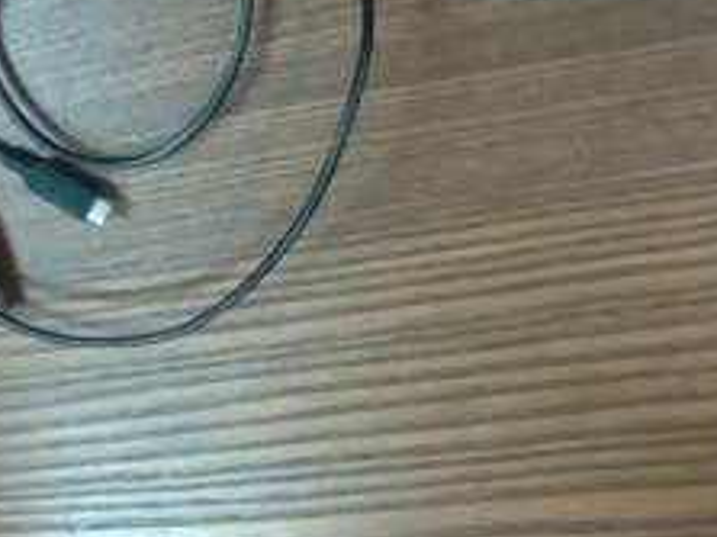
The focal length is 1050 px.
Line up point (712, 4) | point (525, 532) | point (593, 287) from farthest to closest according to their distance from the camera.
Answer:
point (525, 532) → point (593, 287) → point (712, 4)

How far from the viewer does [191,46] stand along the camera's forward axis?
320 millimetres

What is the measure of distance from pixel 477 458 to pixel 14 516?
0.568 ft

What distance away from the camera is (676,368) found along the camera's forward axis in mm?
332

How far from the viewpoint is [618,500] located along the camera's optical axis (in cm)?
34.8

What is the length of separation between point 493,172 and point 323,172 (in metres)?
0.052

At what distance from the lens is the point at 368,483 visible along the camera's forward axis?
0.358 m

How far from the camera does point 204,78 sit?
12.73 inches

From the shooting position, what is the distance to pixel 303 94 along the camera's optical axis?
12.62 inches

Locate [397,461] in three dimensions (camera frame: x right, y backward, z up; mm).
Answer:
(12, -354, -65)

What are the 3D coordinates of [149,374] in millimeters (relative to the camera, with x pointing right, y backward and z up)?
(-72, -356, -37)

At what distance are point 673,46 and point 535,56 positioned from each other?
38 millimetres

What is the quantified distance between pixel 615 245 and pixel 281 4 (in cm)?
12.5

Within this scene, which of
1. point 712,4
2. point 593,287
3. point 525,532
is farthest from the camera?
point 525,532

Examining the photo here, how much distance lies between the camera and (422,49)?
1.025 feet

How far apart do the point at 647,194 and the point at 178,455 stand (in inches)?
7.06

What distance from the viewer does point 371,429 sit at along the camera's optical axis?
13.84 inches

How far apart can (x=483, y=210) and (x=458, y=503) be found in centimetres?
10.2

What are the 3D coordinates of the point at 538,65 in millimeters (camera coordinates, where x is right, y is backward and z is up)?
(52, -310, 59)

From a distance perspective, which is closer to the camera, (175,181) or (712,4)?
(712,4)

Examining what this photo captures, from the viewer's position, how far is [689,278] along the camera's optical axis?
32.3 centimetres

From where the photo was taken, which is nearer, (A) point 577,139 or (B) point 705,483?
(A) point 577,139
